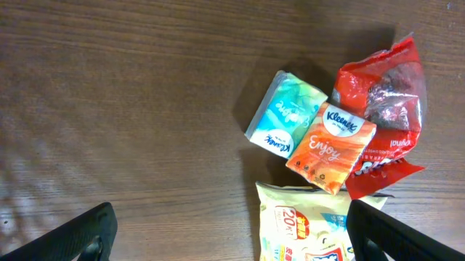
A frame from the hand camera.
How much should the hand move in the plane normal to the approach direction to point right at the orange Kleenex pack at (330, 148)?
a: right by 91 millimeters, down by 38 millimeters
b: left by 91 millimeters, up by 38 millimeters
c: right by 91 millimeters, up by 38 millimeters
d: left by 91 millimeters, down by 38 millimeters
a: right by 91 millimeters, down by 38 millimeters
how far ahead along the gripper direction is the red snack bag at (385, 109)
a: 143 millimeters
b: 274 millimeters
a: 143 millimeters
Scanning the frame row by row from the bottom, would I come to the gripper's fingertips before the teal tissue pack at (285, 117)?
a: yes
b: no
a: yes
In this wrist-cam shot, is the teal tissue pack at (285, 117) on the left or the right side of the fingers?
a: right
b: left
a: right
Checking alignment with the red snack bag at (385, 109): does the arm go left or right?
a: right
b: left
a: right
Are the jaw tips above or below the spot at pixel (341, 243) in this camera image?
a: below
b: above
b: above
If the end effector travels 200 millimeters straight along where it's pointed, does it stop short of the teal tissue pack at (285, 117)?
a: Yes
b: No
b: No
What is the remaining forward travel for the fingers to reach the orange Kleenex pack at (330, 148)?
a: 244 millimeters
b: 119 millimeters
b: 119 millimeters
